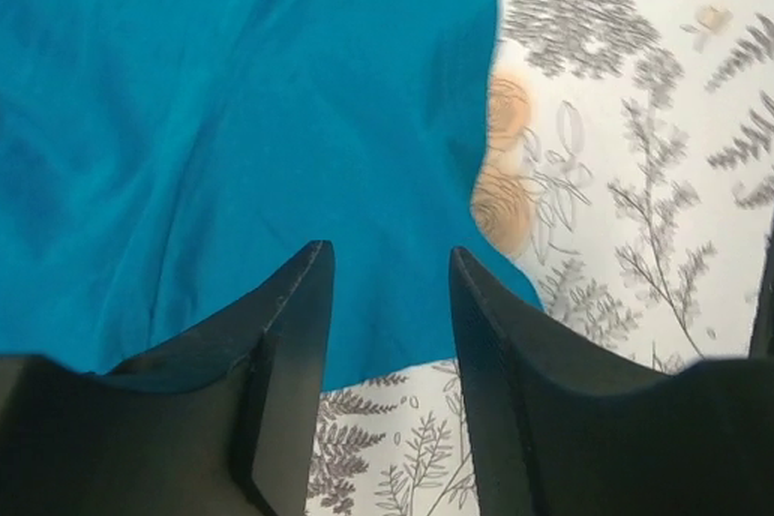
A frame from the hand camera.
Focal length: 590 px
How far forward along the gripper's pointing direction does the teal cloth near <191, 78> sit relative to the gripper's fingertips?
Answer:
9.6 cm or so.
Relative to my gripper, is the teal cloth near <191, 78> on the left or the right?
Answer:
Left, no doubt.
